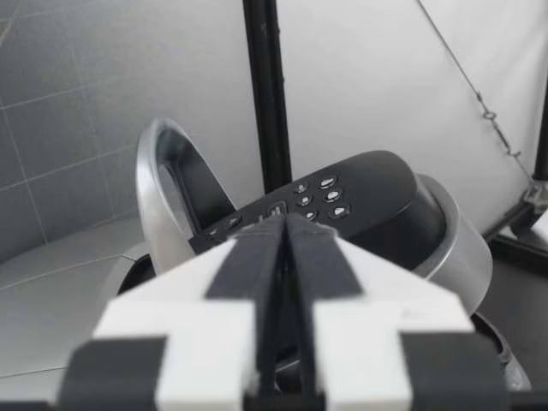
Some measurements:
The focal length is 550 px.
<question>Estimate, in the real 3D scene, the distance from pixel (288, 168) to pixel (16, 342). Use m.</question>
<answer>0.278 metres.</answer>
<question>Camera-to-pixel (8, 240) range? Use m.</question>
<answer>0.359 metres.</answer>
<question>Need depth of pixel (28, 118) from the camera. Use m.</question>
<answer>0.341 metres.</answer>
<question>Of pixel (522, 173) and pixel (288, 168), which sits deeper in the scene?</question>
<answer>Pixel (522, 173).</answer>
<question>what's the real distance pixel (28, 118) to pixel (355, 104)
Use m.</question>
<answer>0.314 metres.</answer>
